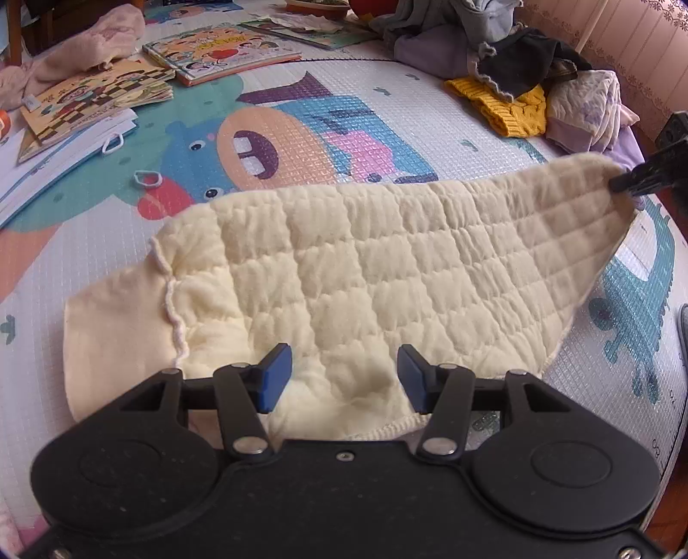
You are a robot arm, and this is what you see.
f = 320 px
How far back from the lens is the point at (x=155, y=69) (inches)? -> approx. 13.1 inches
How far into the scene is the point at (x=517, y=225), counting from the camera (inches)? -> approx. 8.9 inches
Find the distance between the point at (x=498, y=307) and the camera. (in inches) -> approx. 7.7 inches
Identify the one closer to the camera: the point at (x=209, y=401) or the point at (x=136, y=44). -> the point at (x=209, y=401)
